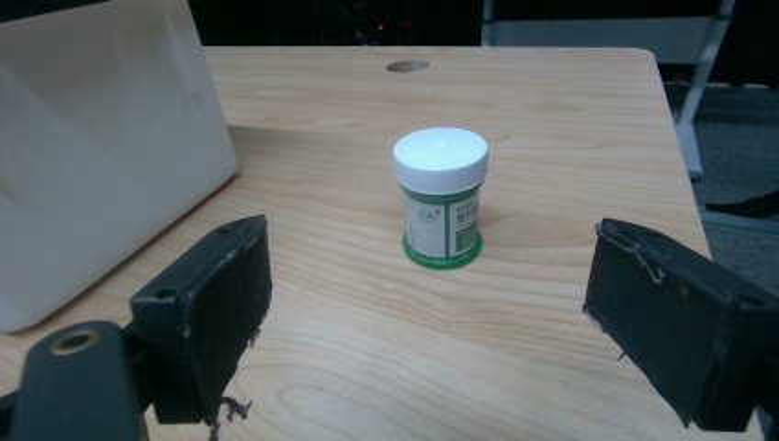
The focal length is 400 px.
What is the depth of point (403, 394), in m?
0.139
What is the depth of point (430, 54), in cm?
49.4
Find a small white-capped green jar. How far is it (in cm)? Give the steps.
Pixel: (440, 151)
Edges: (440, 127), (440, 269)
Size in pixels = 269 - 127 = 142 px
Actual size ≈ 6.5 cm
Depth = focal length · actual size / size in pixels = 400 · 6.5 / 142 = 18.3 cm
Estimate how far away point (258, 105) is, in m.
0.402
